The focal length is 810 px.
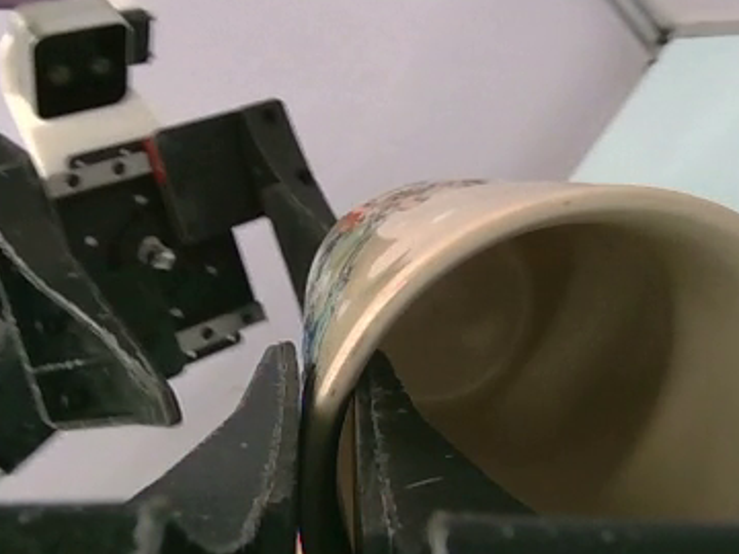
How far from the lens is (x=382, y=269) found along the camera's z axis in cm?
12.3

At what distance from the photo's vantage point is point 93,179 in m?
0.330

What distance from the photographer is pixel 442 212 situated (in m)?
0.132

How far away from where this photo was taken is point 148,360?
26.1cm

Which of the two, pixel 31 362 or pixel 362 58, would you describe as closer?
pixel 31 362

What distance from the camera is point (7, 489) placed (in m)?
0.770

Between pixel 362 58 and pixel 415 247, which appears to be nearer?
pixel 415 247

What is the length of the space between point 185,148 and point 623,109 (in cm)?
64.8

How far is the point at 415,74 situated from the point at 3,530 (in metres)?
0.836

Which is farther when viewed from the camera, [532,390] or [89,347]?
[89,347]

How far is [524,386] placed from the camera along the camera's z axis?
202 millimetres

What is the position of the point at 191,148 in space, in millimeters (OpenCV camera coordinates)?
(-78, -56, 349)

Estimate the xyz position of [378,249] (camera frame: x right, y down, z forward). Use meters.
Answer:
(0.001, -0.005, 0.136)

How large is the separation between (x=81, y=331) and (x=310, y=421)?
0.205 meters

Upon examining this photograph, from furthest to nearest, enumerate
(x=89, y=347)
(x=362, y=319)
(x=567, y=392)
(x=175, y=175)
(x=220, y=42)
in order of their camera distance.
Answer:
(x=220, y=42)
(x=175, y=175)
(x=89, y=347)
(x=567, y=392)
(x=362, y=319)

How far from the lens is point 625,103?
94.8 centimetres

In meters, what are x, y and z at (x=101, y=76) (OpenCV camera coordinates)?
(-0.114, -0.085, 0.335)

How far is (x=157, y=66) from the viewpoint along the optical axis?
2.406 ft

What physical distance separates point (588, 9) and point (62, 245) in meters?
0.764

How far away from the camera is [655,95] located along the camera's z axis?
2.796 feet

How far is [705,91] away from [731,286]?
732 mm

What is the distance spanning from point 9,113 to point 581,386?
2.134 feet

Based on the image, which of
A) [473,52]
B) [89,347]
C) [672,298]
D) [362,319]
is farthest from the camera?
[473,52]
